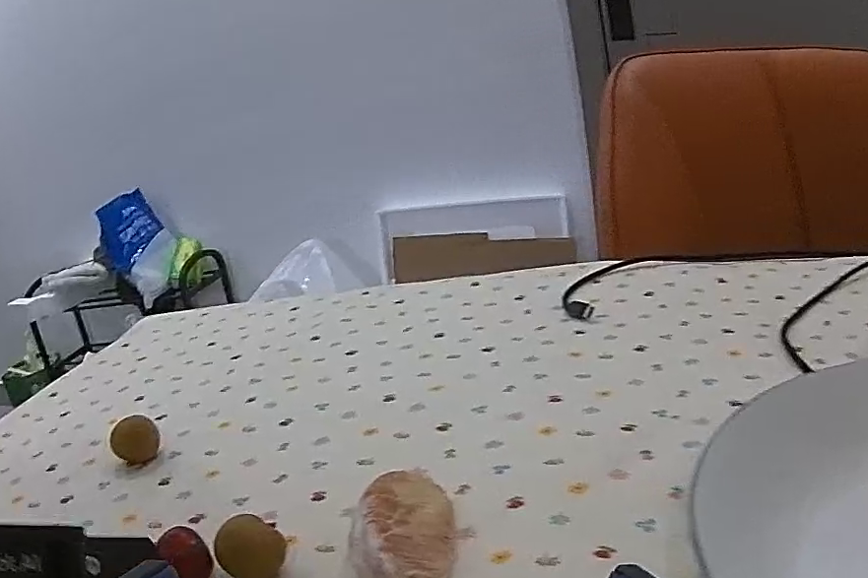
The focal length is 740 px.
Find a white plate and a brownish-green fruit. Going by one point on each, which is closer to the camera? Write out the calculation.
White plate: at (809, 492), depth ≈ 23.4 cm
Brownish-green fruit: at (250, 550), depth ≈ 27.0 cm
Depths: 23.4 < 27.0
Closer: white plate
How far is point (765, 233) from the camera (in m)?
0.608
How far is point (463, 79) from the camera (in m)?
1.605
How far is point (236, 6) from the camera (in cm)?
166.2
